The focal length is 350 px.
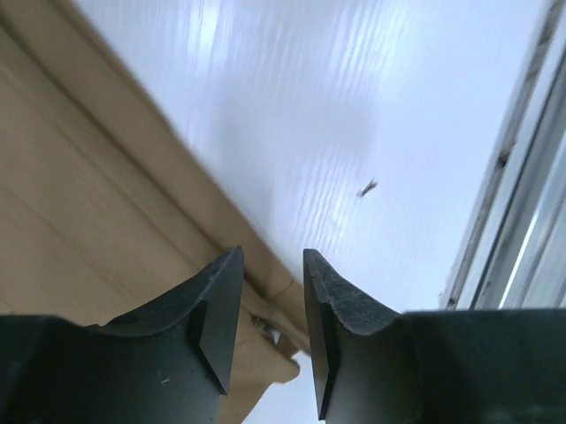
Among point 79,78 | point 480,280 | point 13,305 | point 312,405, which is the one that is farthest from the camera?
point 480,280

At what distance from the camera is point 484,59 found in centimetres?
19.2

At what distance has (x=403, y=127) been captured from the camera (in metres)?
0.198

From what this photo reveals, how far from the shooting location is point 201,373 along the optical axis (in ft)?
0.182

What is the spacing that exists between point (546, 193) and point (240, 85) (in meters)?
0.204

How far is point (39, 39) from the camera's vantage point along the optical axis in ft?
0.537

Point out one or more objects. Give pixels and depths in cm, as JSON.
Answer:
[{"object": "metal rail", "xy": [513, 177], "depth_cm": 21.5}, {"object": "small dark scrap", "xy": [367, 187], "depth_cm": 20.5}]

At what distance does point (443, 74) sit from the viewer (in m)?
0.192

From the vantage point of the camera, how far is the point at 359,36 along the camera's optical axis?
18.1 centimetres

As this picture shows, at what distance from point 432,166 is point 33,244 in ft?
0.765

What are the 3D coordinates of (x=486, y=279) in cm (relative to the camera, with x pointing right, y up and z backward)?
(13.7, -4.3, -23.4)

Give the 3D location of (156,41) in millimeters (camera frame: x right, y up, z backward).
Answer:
(-64, 88, -170)

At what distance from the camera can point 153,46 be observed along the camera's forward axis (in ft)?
0.561

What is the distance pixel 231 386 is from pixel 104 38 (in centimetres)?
17.1

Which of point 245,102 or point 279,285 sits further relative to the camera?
point 279,285

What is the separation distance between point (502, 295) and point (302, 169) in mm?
169

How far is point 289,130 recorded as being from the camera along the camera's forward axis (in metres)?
0.190

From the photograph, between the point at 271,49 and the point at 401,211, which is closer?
the point at 271,49
